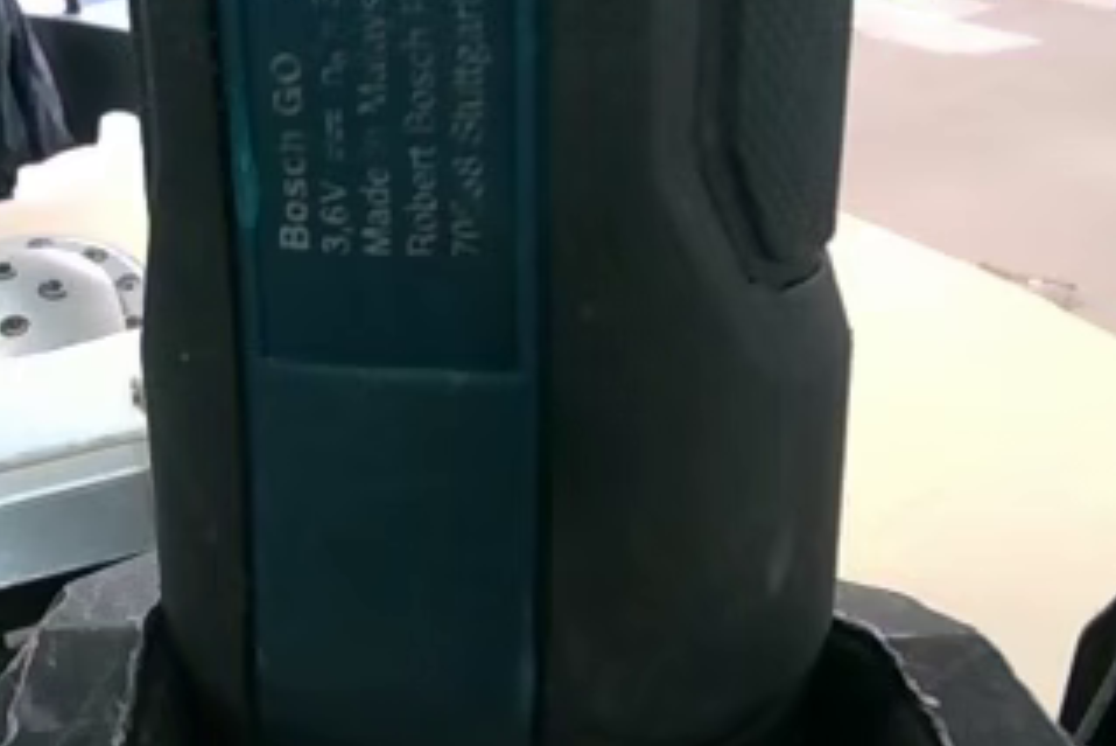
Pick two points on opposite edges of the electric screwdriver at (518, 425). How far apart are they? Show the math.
Actual size ≈ 3.5 cm
Edges: (152, 425), (844, 425)
Size in pixels = 844 - 152 = 692 px
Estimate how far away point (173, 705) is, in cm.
7.5
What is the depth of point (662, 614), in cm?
6.5
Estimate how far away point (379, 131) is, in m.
0.060
